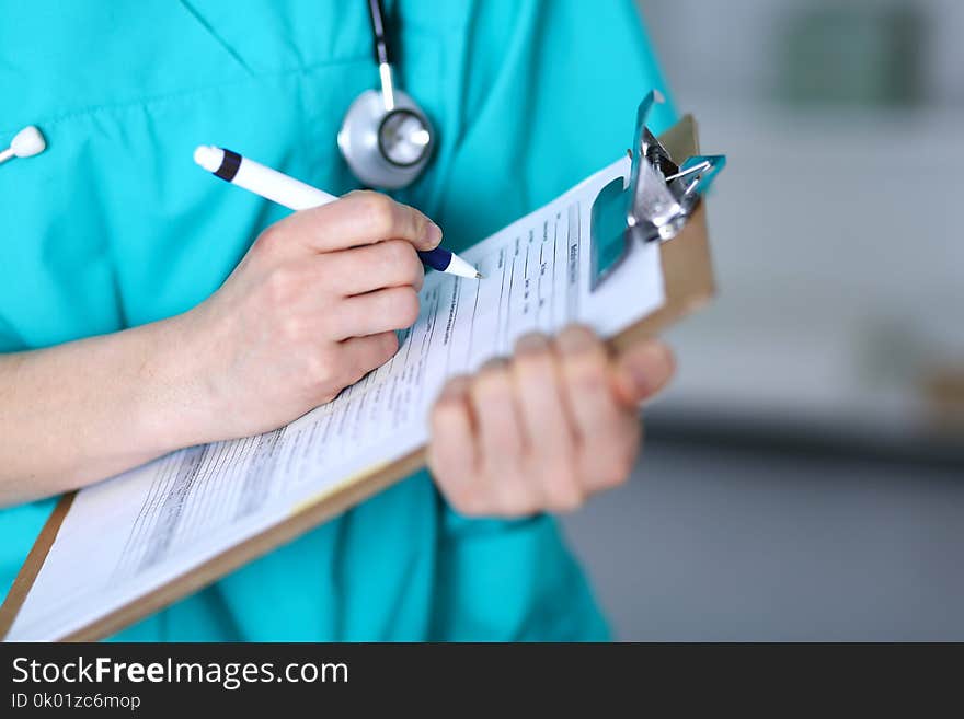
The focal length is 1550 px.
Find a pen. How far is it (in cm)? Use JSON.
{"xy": [301, 197], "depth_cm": 64.1}
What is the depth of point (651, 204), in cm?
60.3
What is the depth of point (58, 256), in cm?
66.7
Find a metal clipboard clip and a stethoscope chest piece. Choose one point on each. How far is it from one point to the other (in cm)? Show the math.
Metal clipboard clip: at (646, 197), depth ≈ 60.2 cm
Stethoscope chest piece: at (386, 139), depth ≈ 69.6 cm
Difference in the image plane ≈ 11.3 cm
Depth difference = 69.6 − 60.2 = 9.4 cm
Straight-line distance = √(difference in the image plane² + depth difference²) = √(11.3² + 9.4²) = 14.7 cm
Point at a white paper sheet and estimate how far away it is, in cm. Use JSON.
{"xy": [336, 431], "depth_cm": 61.7}
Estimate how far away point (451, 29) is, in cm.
71.8
